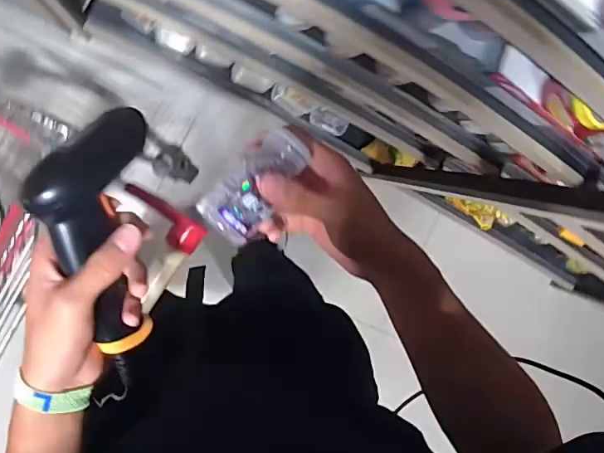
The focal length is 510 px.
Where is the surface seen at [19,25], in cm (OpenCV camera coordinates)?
(-77.2, -55.4, 118.5)

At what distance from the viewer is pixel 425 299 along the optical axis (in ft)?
1.297

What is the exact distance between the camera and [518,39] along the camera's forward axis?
0.380 m

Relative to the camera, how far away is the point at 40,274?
0.314 metres

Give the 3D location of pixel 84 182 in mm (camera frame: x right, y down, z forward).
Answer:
(-141, -28, 312)

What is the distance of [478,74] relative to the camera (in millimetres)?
578

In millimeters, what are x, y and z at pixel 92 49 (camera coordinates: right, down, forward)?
(-557, -476, 1242)

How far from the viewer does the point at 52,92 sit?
1236 mm

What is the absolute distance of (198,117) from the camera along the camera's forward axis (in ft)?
4.498

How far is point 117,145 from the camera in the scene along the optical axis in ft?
1.057

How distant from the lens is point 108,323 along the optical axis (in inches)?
13.35

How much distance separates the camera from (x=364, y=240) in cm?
38.0
